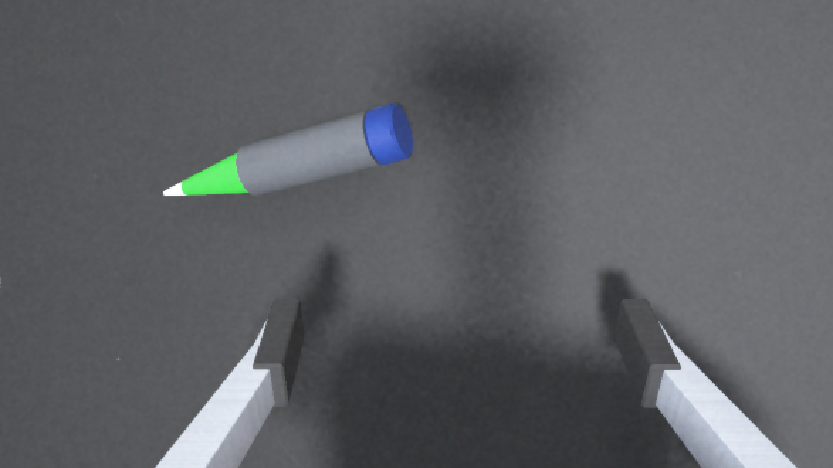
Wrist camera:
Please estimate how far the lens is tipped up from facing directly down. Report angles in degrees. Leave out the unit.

20

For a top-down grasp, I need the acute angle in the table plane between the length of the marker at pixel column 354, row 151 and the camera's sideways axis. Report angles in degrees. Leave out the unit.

12

